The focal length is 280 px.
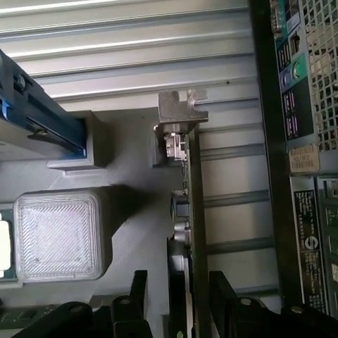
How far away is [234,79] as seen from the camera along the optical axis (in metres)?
0.233

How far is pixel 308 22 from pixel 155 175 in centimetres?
14.4

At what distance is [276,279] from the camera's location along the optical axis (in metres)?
0.226

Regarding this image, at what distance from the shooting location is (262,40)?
0.718ft

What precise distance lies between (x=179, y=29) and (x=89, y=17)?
0.077m

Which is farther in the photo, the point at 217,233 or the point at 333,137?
the point at 217,233

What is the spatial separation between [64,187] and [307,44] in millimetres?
198

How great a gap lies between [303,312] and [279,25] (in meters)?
0.193

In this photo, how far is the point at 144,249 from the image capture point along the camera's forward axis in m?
0.219

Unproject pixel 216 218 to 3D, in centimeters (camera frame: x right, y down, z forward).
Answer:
(3.9, 4.1, 22.8)

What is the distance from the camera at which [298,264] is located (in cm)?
20.9

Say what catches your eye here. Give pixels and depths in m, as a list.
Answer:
- gpu (197, 204): 0.141 m
- grey holder (122, 161): 0.222 m

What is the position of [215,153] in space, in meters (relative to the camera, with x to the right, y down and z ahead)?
(0.038, -0.013, 0.230)

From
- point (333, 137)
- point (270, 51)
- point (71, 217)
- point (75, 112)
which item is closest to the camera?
point (71, 217)

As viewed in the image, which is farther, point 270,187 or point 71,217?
point 270,187

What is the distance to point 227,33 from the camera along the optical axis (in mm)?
235

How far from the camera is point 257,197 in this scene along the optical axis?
9.04 inches

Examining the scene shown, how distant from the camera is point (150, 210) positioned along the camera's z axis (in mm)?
221
